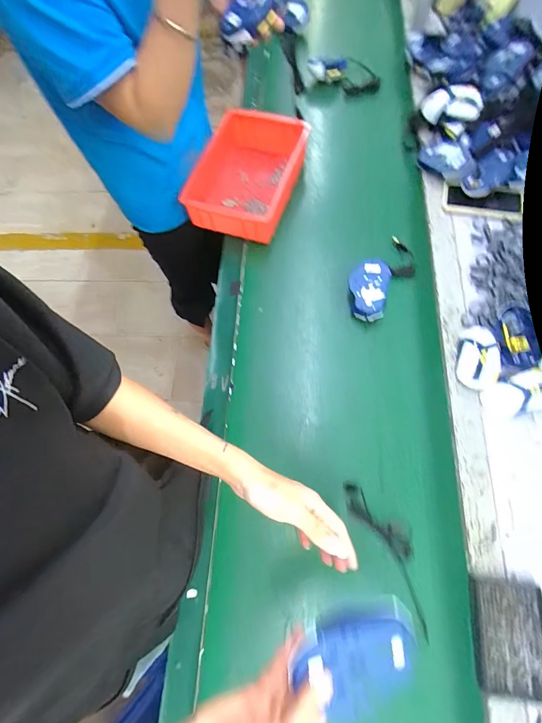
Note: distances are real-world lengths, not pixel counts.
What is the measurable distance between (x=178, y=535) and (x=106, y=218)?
1792 mm

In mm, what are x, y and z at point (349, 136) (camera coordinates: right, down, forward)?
(205, -591, 864)

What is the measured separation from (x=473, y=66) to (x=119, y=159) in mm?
804

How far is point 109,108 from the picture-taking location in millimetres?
484

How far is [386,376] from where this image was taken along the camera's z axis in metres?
0.589

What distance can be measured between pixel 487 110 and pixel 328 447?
796mm

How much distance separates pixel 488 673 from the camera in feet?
1.466

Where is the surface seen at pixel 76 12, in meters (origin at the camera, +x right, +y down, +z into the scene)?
(-0.232, -0.416, 0.392)

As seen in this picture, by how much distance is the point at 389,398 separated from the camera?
58.2 centimetres

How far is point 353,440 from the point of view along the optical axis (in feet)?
1.908

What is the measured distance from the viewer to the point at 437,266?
68.2 centimetres

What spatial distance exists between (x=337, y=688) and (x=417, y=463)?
342mm

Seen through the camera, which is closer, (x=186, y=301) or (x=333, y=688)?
(x=333, y=688)

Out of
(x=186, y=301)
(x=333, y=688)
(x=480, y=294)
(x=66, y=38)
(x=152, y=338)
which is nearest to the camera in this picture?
(x=333, y=688)

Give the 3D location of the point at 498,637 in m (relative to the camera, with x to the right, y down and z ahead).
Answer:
(0.318, 0.385, 0.458)

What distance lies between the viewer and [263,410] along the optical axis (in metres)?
0.613

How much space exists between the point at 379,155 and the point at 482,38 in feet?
0.936

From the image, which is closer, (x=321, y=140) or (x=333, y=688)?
(x=333, y=688)

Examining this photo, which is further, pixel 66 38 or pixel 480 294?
pixel 480 294

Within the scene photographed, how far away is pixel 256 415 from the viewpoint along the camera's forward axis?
2.007ft

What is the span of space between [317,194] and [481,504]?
73.6 centimetres

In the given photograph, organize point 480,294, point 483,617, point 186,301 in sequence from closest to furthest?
1. point 483,617
2. point 480,294
3. point 186,301

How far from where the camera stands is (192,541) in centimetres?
42.8
